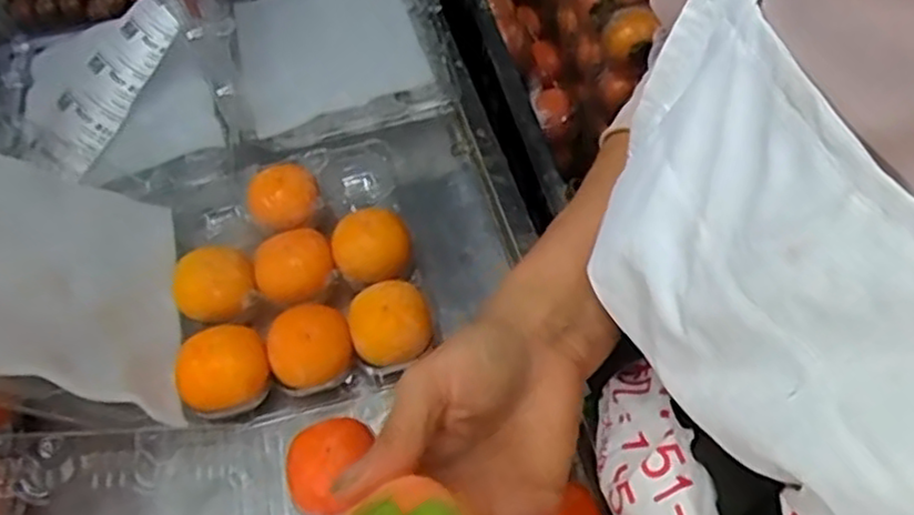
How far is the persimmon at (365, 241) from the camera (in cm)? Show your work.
Opposite edges: (330, 246), (411, 246)
Actual size ≈ 5.7 cm
Size in pixels = 411 - 330 = 81 px
Focal length ≈ 720 px
Depth = focal length * actual size / size in pixels = 720 * 5.7 / 81 = 50.7 cm
